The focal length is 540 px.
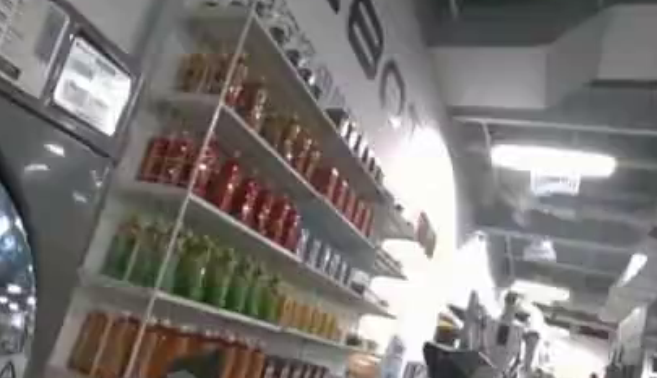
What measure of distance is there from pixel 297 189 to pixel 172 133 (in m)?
0.754

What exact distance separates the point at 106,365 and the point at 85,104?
124.6cm

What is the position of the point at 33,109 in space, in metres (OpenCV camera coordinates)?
(-0.326, -0.087, 0.582)

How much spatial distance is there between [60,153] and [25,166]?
0.166 ft

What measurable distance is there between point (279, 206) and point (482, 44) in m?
3.173

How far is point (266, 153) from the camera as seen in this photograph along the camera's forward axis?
2.096 meters

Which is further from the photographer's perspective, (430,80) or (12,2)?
(430,80)

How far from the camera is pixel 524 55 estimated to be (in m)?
4.748

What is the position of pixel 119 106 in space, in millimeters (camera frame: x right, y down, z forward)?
(-275, -108, 702)

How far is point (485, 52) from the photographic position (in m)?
4.876

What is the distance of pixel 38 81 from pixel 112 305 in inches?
51.37

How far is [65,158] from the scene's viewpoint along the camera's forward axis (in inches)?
25.01

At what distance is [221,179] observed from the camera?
1.955 meters

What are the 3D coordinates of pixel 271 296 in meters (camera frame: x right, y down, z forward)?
(-0.265, 0.496, 2.449)

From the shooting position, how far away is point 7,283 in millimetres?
572

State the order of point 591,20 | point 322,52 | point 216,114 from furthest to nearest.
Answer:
point 591,20, point 322,52, point 216,114

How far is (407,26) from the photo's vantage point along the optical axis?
4468 mm

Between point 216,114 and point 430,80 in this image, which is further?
point 430,80

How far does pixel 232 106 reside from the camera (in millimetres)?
1941

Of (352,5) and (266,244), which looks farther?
(352,5)

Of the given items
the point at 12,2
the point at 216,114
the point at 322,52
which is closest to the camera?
the point at 12,2

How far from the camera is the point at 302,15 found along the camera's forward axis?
2922 millimetres

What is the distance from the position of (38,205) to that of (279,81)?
1664 millimetres
